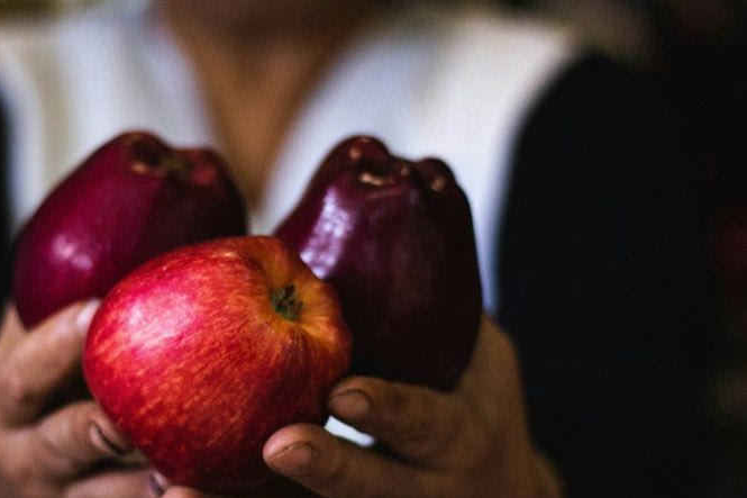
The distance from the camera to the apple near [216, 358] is 0.50 metres.
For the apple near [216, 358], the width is 0.08 metres.
